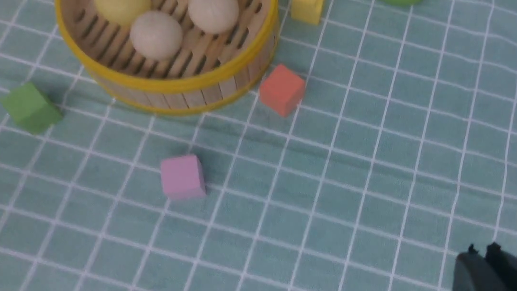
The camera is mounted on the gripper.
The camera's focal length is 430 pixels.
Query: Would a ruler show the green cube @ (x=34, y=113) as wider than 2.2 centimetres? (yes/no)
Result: yes
